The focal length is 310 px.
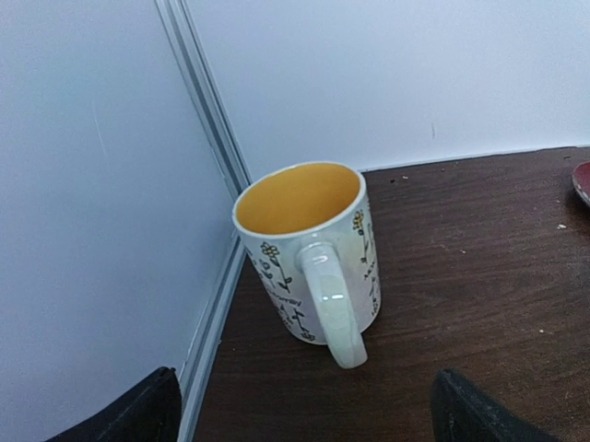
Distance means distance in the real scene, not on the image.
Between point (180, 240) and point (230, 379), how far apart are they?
16.9 cm

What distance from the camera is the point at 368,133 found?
43.8 cm

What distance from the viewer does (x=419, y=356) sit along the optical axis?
0.208 meters

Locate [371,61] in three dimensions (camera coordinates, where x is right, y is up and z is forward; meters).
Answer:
(0.092, 0.229, 0.372)

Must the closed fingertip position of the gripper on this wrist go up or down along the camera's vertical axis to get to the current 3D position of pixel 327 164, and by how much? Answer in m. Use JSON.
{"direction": "up", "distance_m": 0.100}

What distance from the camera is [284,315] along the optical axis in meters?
0.228

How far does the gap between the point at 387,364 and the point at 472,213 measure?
20.2 cm

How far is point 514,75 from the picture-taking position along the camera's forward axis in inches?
13.50

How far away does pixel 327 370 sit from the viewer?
8.67 inches

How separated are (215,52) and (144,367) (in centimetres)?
40.6

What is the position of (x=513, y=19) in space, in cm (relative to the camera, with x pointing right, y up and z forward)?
(29.4, 29.4, 29.5)

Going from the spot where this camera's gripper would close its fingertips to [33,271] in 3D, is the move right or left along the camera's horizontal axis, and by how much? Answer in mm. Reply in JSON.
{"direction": "left", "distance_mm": 183}

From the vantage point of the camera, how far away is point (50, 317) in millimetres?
159

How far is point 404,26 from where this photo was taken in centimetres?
33.5

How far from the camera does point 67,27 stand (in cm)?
18.0

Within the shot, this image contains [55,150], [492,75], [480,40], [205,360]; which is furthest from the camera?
[492,75]

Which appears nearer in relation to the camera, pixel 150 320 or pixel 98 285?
pixel 98 285

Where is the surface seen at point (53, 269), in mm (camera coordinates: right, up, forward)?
(-178, -28, 171)

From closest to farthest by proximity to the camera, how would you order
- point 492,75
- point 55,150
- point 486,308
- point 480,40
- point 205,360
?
point 55,150
point 486,308
point 205,360
point 480,40
point 492,75

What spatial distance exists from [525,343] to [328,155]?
1.215 feet

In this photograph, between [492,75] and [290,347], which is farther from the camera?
[492,75]

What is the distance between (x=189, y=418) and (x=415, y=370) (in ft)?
0.601

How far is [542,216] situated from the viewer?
276 mm

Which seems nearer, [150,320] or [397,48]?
[150,320]

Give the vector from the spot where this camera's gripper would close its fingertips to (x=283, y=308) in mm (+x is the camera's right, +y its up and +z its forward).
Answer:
(-15, -3, 125)

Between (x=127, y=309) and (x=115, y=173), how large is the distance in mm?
123

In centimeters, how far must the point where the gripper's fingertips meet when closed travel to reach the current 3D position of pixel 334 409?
12.6
